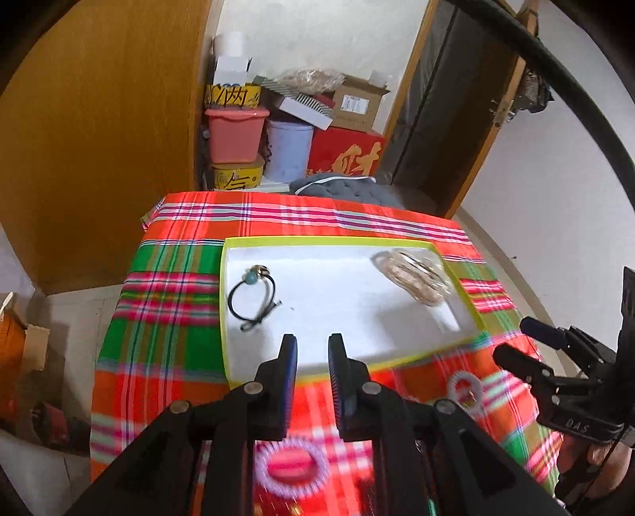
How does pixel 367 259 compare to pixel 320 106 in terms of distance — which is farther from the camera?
pixel 320 106

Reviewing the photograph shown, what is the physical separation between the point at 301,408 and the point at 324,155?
107.7 centimetres

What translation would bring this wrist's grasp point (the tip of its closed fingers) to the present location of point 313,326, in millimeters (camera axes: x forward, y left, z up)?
(100, 2, -12)

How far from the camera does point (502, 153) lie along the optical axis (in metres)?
1.28

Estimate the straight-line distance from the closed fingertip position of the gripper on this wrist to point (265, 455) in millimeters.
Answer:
102

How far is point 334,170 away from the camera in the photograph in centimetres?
111.6

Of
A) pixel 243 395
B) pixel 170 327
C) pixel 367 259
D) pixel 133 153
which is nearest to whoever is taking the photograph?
pixel 243 395

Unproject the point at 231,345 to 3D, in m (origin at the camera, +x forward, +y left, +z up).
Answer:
(0.196, 0.072, -0.059)

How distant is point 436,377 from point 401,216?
30.2 centimetres

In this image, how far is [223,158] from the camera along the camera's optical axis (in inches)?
29.87

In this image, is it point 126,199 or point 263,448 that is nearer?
point 263,448

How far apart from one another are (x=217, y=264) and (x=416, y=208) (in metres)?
1.77

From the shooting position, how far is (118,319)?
7.03 inches

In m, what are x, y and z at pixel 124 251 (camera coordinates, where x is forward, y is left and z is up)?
(0.610, 0.620, 0.083)

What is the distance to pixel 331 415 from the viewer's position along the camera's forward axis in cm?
17.6

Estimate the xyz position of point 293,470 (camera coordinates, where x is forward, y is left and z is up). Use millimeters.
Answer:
(140, 16, -145)

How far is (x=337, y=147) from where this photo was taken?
3.316 ft

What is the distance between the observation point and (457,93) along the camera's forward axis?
1262 mm

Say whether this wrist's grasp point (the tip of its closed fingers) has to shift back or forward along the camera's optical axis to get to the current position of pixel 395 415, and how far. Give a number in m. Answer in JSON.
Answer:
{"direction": "back", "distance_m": 0.068}

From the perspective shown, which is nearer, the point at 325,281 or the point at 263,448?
the point at 263,448

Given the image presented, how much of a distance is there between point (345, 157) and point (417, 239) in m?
0.85

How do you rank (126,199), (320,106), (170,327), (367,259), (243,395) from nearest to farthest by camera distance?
1. (243,395)
2. (170,327)
3. (367,259)
4. (126,199)
5. (320,106)

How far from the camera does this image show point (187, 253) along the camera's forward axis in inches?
10.11

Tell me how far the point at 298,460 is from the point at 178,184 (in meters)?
0.66

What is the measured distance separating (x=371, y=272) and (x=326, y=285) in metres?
0.07

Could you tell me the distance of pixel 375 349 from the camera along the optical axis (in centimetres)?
22.8

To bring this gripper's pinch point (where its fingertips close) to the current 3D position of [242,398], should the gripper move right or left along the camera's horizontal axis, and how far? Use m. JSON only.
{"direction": "left", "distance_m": 0.024}
